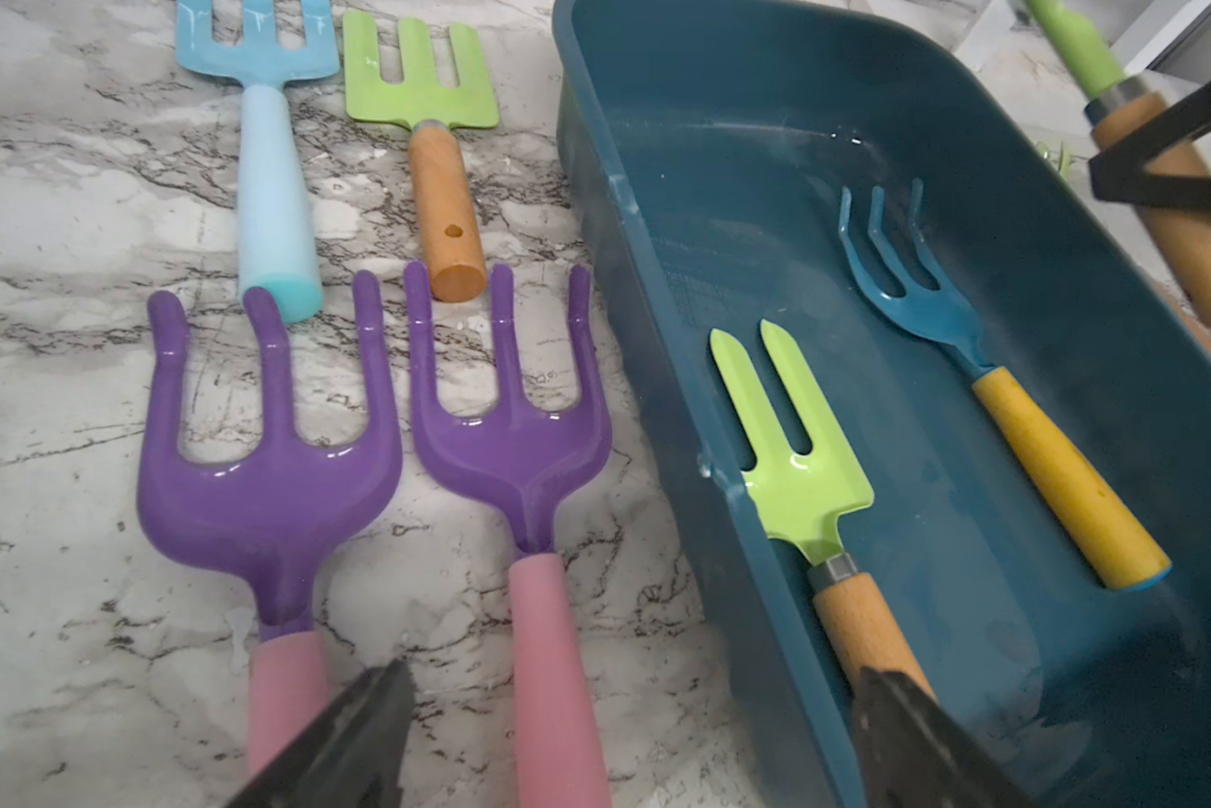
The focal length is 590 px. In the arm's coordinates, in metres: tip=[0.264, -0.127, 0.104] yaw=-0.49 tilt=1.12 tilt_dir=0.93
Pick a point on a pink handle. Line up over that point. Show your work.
Pink handle: pixel (554, 714)
Going straight down, the gripper lands at: (548, 738)
Error right in the image ≈ 0.002 m
Error up in the image ≈ 0.005 m
Image right, in the arm's axes = (cos(yaw), sin(yaw)) = (cos(-0.49), sin(-0.49)) = (0.882, -0.471)
Image up, in the arm's axes = (-sin(yaw), cos(yaw)) = (0.471, 0.882)
Move = error right · image right + error up · image up = 0.002 · (0.882, -0.471) + 0.005 · (0.471, 0.882) = (0.004, 0.003) m
Goal = tip + move = (0.264, -0.127) + (0.004, 0.003) = (0.268, -0.124) m
Distance to move = √(0.004² + 0.003²) = 0.005 m
Lined up to begin with (within 0.02 m)? 0.005 < 0.02, so yes
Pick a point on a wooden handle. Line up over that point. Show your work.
Wooden handle: pixel (450, 235)
Going straight down, the gripper lands at: (548, 738)
Error right in the image ≈ -0.051 m
Error up in the image ≈ 0.155 m
Image right, in the arm's axes = (cos(yaw), sin(yaw)) = (cos(-0.49), sin(-0.49)) = (0.882, -0.471)
Image up, in the arm's axes = (-sin(yaw), cos(yaw)) = (0.471, 0.882)
Move = error right · image right + error up · image up = -0.051 · (0.882, -0.471) + 0.155 · (0.471, 0.882) = (0.028, 0.161) m
Goal = tip + move = (0.264, -0.127) + (0.028, 0.161) = (0.292, 0.034) m
Distance to move = √(0.028² + 0.161²) = 0.163 m
Lined up to begin with (within 0.02 m)? 0.163 ≥ 0.02, so no
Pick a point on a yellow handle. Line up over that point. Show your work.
Yellow handle: pixel (1128, 558)
Going straight down, the gripper lands at: (548, 738)
Error right in the image ≈ 0.228 m
Error up in the image ≈ 0.061 m
Image right, in the arm's axes = (cos(yaw), sin(yaw)) = (cos(-0.49), sin(-0.49)) = (0.882, -0.471)
Image up, in the arm's axes = (-sin(yaw), cos(yaw)) = (0.471, 0.882)
Move = error right · image right + error up · image up = 0.228 · (0.882, -0.471) + 0.061 · (0.471, 0.882) = (0.230, -0.054) m
Goal = tip + move = (0.264, -0.127) + (0.230, -0.054) = (0.494, -0.181) m
Distance to move = √(0.230² + (-0.054)²) = 0.236 m
Lined up to begin with (within 0.02 m)? 0.236 ≥ 0.02, so no
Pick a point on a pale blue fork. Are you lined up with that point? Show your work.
Pale blue fork: pixel (276, 221)
Going straight down, the gripper lands at: (548, 738)
Error right in the image ≈ -0.108 m
Error up in the image ≈ 0.142 m
Image right, in the arm's axes = (cos(yaw), sin(yaw)) = (cos(-0.49), sin(-0.49)) = (0.882, -0.471)
Image up, in the arm's axes = (-sin(yaw), cos(yaw)) = (0.471, 0.882)
Move = error right · image right + error up · image up = -0.108 · (0.882, -0.471) + 0.142 · (0.471, 0.882) = (-0.028, 0.176) m
Goal = tip + move = (0.264, -0.127) + (-0.028, 0.176) = (0.236, 0.049) m
Distance to move = √((-0.028)² + 0.176²) = 0.178 m
Lined up (within 0.02 m)? 0.178 ≥ 0.02, so no
